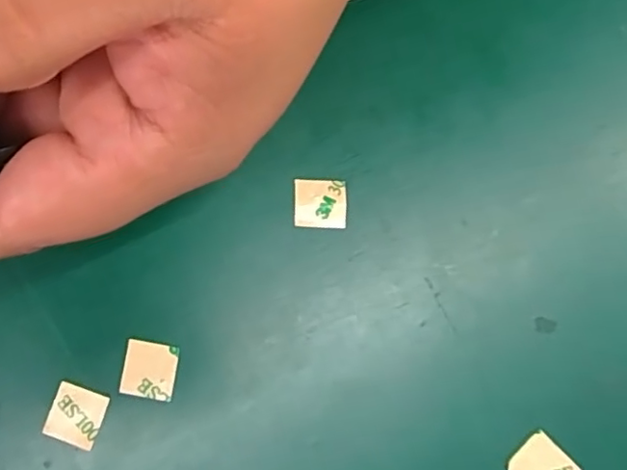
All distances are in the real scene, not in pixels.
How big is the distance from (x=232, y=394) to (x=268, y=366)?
13 mm

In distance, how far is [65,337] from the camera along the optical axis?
6.53 inches

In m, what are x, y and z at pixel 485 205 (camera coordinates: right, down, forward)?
(0.050, -0.010, 0.200)

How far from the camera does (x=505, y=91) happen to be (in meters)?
0.210

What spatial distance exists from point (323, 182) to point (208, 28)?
99 mm

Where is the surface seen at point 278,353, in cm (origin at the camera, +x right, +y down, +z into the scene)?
(-1.2, 3.5, 18.0)

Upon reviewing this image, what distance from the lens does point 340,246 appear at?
18.9cm

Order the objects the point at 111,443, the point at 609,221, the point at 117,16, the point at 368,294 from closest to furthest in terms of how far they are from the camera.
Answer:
the point at 117,16 → the point at 111,443 → the point at 368,294 → the point at 609,221

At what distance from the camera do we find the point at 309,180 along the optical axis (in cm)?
18.9

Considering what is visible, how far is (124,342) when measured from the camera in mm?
169

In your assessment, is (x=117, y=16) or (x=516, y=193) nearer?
(x=117, y=16)

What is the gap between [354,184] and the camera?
0.630 feet

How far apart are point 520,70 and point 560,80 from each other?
0.013 meters

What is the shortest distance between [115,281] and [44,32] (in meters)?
0.105

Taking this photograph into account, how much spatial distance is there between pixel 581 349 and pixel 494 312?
0.026 m

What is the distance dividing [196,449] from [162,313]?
0.129 feet

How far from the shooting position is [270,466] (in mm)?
173

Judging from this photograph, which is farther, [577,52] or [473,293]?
[577,52]

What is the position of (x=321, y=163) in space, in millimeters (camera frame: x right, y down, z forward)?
(1, -23, 191)

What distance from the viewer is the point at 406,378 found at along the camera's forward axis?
0.188m

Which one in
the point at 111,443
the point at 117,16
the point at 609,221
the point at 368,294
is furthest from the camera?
the point at 609,221

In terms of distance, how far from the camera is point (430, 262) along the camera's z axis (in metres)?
0.194
